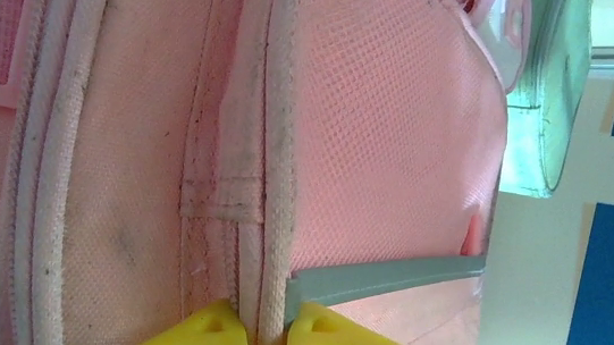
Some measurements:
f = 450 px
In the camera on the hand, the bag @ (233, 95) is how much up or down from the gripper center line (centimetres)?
Up by 4.4 cm

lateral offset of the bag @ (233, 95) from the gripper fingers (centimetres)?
Left by 0.8 cm

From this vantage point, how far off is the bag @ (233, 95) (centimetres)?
9.1 cm

